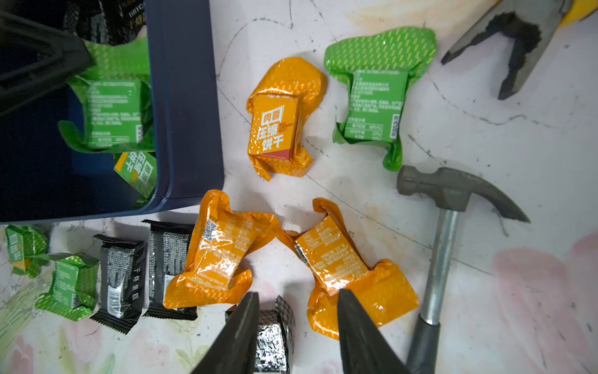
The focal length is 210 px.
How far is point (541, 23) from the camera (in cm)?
10.8
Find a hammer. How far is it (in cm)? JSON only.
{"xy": [449, 184], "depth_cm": 12.1}
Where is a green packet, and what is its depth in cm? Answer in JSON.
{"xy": [378, 64], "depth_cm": 13.7}
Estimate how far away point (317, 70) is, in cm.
14.8
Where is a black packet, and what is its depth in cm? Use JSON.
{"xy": [123, 252], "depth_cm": 18.8}
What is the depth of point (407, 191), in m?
0.13
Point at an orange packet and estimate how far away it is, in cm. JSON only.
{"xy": [287, 95], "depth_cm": 14.9}
